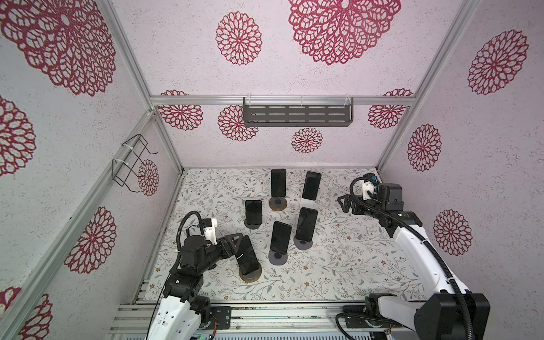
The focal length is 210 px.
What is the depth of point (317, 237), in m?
0.967
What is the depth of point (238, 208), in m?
1.062
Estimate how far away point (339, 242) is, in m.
0.949
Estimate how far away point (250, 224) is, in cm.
96.3
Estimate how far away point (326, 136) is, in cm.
113.5
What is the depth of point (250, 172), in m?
1.226
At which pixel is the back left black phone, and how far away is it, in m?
(278, 175), 0.964 m
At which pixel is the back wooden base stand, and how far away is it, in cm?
(276, 204), 107.4 cm
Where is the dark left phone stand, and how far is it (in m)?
(250, 223), 0.961 m
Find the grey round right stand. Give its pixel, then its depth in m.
(301, 244), 0.937 m
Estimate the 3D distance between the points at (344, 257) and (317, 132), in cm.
63.2
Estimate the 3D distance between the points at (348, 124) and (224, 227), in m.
0.745
